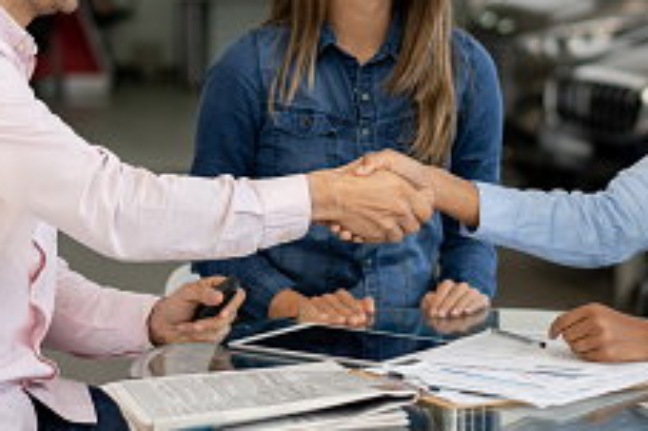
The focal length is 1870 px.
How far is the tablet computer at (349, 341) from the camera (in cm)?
263.1
